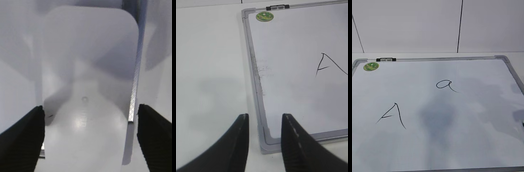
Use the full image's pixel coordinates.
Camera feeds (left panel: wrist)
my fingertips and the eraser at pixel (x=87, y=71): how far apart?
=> around 3.1 cm
